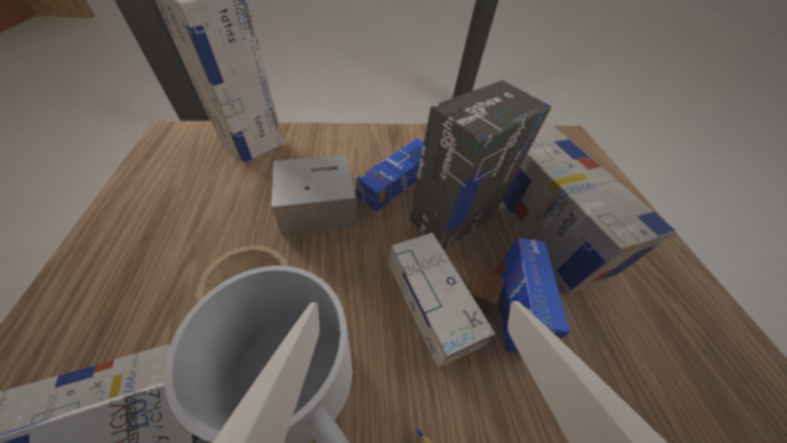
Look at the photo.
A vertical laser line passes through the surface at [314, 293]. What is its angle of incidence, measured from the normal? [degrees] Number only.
90
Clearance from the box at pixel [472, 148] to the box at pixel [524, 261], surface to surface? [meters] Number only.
0.044
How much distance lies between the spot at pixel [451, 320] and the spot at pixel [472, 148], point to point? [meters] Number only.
0.119
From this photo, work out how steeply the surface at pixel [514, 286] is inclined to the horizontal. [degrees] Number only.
90
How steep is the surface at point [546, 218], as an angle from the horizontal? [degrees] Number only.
90
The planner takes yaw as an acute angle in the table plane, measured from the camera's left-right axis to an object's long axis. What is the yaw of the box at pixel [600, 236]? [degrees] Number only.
70
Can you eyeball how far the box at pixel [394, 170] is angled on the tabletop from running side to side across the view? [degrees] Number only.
49
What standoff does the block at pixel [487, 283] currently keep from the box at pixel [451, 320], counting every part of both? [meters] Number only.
0.005
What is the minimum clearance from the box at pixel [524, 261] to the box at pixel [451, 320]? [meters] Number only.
0.019
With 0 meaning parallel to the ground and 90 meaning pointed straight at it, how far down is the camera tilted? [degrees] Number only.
50
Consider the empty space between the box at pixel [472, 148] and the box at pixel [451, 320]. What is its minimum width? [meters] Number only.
0.012
